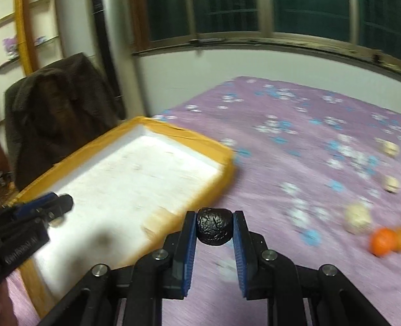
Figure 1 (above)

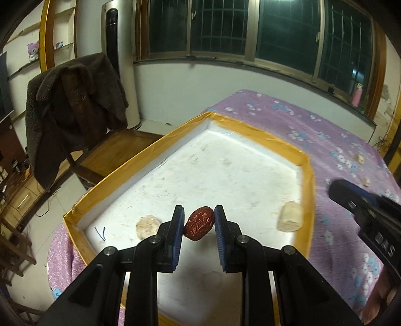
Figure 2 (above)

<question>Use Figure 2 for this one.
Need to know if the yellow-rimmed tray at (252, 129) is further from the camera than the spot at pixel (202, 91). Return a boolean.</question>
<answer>False</answer>
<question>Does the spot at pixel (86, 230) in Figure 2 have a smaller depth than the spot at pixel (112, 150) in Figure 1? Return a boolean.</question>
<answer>True</answer>
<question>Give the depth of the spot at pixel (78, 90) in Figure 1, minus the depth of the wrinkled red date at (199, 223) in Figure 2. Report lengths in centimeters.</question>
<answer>68.8 cm</answer>
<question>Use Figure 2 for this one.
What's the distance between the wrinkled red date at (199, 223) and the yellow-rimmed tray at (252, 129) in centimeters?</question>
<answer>22.2 cm</answer>
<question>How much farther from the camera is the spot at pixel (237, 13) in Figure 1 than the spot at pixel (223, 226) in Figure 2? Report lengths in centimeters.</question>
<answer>111.2 cm</answer>
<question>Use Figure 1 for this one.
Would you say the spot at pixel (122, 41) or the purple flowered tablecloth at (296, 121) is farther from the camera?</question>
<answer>The spot at pixel (122, 41)</answer>
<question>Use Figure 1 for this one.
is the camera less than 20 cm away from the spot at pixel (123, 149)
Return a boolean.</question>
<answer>False</answer>
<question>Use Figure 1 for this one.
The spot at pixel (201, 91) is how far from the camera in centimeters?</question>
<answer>157.2 cm</answer>
